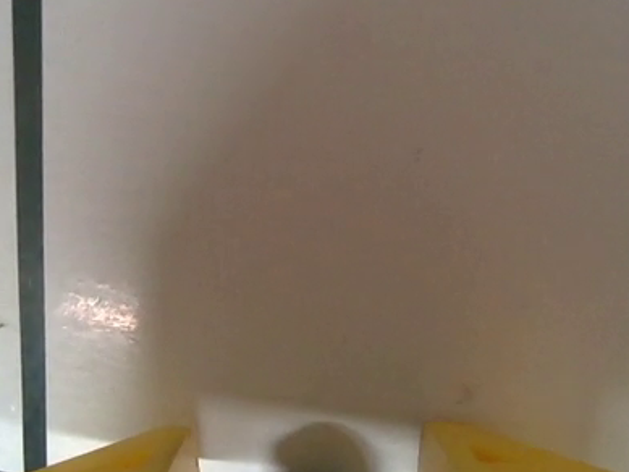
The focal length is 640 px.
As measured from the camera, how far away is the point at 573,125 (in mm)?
77

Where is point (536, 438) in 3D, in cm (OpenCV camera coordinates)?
(3.2, 2.9, 9.3)

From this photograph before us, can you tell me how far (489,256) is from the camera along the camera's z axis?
84 millimetres

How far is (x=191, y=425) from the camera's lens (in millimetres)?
98

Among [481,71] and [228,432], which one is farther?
[228,432]

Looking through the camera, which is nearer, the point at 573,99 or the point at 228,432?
the point at 573,99

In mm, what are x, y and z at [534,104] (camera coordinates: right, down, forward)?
(26, -16, 76)

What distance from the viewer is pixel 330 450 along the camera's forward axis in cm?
9.7

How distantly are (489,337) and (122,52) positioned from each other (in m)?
0.061

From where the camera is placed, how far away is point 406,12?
7.4 cm

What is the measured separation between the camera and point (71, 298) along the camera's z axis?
0.301 feet

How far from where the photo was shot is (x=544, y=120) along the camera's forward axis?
77mm

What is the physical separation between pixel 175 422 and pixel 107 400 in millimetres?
11

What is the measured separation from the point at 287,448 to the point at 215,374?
0.016 meters

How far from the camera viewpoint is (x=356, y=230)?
0.084 meters

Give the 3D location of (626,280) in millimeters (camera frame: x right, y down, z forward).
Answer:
(40, 6, 83)

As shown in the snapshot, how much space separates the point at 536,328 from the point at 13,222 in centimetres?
7.3

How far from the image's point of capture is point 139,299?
0.091 m

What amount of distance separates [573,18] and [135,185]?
5.8 centimetres

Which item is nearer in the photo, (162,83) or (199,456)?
(162,83)

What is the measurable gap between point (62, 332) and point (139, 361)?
0.012m
